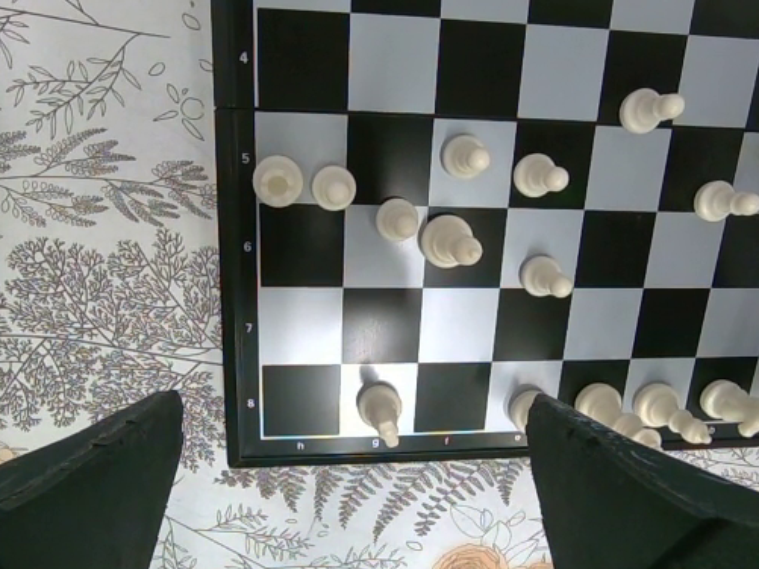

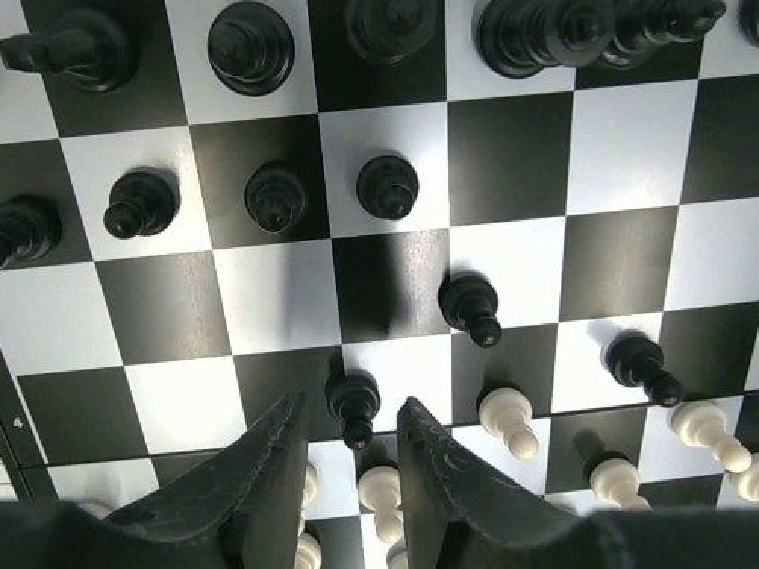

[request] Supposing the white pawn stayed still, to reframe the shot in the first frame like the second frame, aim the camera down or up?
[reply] up
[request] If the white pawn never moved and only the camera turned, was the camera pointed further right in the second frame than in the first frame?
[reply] yes
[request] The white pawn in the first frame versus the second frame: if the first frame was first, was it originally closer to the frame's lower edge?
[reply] no
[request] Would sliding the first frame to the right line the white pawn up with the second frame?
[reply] no
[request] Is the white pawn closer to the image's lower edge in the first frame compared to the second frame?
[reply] no
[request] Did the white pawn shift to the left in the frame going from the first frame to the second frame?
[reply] yes
